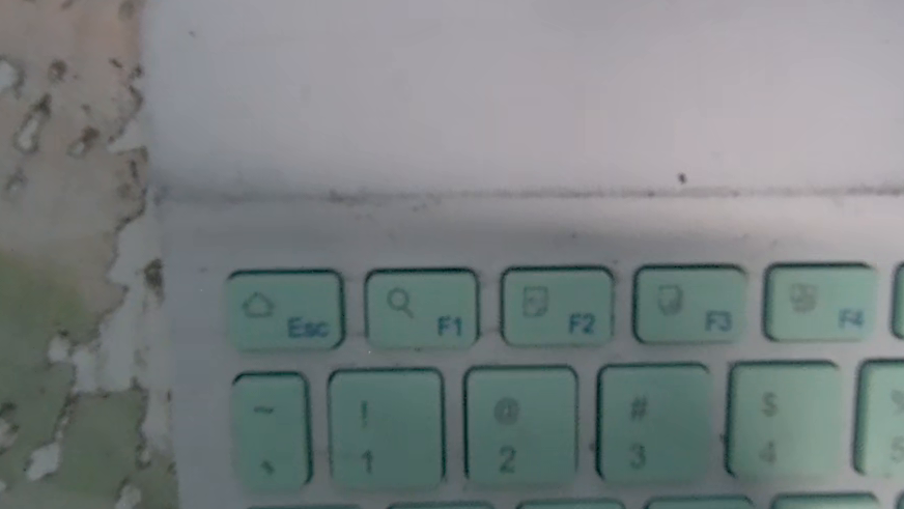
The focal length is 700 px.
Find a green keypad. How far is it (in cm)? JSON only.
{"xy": [516, 401], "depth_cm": 8.5}
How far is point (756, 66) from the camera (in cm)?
8.3
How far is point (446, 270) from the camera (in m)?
0.085
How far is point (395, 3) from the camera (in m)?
0.082
